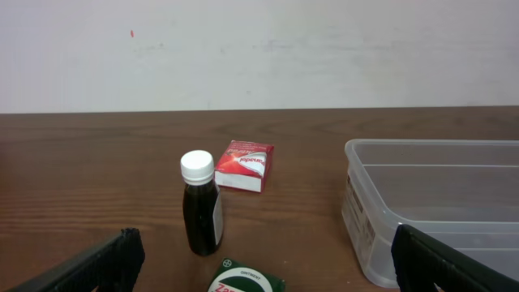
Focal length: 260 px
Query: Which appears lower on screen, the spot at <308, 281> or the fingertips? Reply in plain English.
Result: In the photo, the spot at <308, 281> appears lower than the fingertips.
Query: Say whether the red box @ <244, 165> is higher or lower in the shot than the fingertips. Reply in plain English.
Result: The red box @ <244, 165> is higher in the shot.
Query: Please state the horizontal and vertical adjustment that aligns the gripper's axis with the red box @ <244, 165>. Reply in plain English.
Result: Move 2.5 cm left and 11.3 cm down.
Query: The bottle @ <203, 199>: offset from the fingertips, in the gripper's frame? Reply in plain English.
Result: The gripper should go 5.5 cm left, 8.3 cm down and 13.1 cm forward.
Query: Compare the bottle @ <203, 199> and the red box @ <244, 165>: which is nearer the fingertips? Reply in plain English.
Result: closer: the bottle
